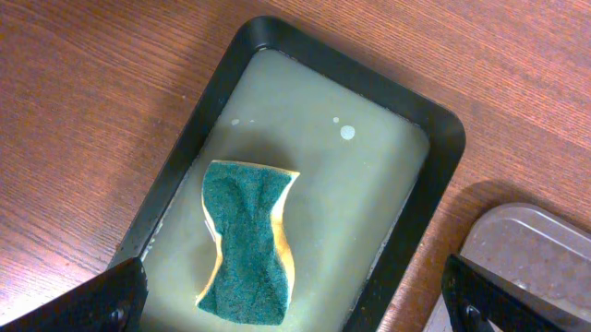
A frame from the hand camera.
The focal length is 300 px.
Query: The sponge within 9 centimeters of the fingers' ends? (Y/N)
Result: N
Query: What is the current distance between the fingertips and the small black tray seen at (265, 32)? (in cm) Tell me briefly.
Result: 20.2 centimeters, roughly.
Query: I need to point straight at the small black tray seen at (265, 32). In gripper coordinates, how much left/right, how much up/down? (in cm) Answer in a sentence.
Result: Move the gripper 2.4 centimeters to the left and 6.3 centimeters up.
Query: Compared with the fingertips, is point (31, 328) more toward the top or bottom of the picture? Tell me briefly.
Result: Point (31, 328) is nearer the bottom of the picture than the fingertips.
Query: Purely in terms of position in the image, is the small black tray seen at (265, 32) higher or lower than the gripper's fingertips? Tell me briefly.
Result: In the image, the small black tray seen at (265, 32) appears higher than the gripper's fingertips.
